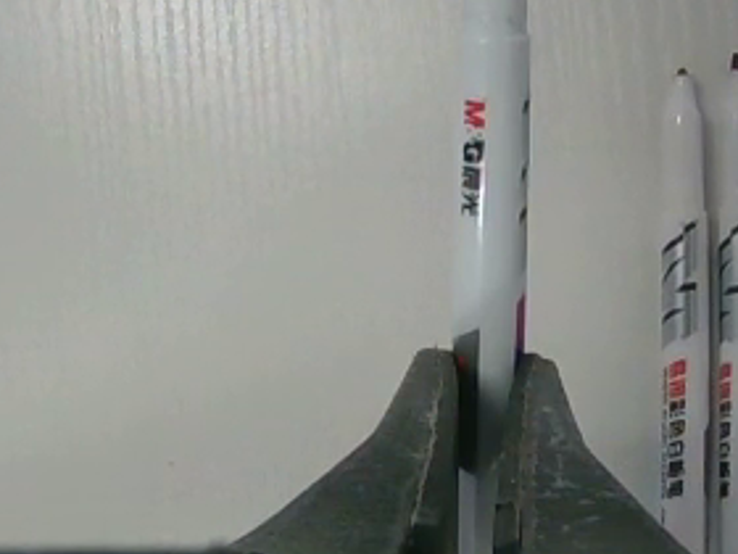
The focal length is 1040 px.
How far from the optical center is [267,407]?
24.1cm

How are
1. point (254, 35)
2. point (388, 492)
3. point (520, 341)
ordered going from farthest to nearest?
point (254, 35) > point (520, 341) > point (388, 492)

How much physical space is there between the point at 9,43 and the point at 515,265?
6.41 inches

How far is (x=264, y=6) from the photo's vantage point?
23.7 centimetres

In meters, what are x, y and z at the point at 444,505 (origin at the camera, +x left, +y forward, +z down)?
(-0.007, 0.095, 0.021)

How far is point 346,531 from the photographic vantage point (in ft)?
0.286

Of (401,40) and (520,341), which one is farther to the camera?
(401,40)

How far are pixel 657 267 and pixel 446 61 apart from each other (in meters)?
0.065

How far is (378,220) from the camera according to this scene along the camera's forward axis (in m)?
0.233

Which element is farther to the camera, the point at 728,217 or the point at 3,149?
the point at 3,149

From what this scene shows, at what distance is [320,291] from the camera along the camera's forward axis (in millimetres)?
237

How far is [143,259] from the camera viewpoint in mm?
246

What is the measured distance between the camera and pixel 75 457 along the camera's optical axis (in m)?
0.251

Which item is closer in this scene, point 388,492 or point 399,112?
point 388,492

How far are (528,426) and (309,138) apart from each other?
136 mm

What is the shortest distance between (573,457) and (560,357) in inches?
4.94

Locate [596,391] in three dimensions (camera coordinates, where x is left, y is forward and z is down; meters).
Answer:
(-0.050, 0.224, 0.025)

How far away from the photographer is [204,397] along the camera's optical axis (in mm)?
244

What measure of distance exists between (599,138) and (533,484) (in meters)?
0.140

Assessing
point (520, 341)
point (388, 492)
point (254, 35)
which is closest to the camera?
point (388, 492)

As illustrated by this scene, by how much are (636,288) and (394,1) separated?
83 millimetres

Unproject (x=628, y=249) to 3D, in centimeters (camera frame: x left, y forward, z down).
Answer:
(-5.7, 22.1, -0.6)

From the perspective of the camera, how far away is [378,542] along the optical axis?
8.5 centimetres
